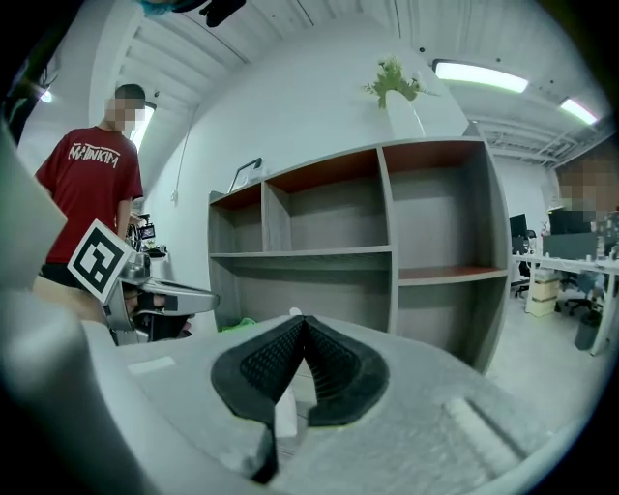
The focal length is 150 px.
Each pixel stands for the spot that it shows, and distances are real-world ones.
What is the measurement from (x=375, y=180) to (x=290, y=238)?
1.052 feet

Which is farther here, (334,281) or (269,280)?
(269,280)

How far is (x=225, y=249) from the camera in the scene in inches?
22.57

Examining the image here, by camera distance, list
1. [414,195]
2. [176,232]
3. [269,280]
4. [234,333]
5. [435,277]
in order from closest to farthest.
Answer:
1. [234,333]
2. [435,277]
3. [414,195]
4. [269,280]
5. [176,232]

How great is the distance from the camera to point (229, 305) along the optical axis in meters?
0.563

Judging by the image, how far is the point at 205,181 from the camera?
0.786 meters

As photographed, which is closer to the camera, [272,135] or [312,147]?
[312,147]

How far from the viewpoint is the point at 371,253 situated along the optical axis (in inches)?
11.37

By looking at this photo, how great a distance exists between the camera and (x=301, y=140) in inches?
18.80

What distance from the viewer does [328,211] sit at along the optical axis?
1.431 ft

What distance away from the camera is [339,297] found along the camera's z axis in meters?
0.420

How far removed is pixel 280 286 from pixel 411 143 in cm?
55.0

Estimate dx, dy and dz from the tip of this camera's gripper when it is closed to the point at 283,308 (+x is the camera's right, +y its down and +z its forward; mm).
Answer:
(-85, 178, 399)

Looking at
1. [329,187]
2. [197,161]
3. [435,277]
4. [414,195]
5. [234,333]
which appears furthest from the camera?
[197,161]

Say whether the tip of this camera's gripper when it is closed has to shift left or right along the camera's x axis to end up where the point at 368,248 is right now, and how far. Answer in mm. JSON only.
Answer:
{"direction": "right", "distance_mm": 121}

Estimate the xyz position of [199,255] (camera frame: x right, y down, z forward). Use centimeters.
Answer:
(-69.2, 6.3, 80.0)

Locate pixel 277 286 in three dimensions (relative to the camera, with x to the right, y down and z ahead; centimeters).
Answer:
(-11.7, 15.0, 51.8)

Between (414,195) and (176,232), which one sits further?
(176,232)

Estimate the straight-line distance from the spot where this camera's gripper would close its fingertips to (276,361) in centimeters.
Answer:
4.2

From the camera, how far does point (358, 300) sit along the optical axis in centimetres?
39.6

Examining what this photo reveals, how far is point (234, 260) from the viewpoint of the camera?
0.607m

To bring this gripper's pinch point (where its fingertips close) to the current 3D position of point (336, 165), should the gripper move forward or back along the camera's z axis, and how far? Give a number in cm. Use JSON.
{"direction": "forward", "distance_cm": 22.0}

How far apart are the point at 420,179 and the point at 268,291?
61.7 centimetres

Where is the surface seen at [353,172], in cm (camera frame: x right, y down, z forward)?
(12.0, -19.7, 36.0)

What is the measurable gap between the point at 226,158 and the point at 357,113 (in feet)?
2.287

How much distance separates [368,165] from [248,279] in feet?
1.941

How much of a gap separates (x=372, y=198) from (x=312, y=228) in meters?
0.200
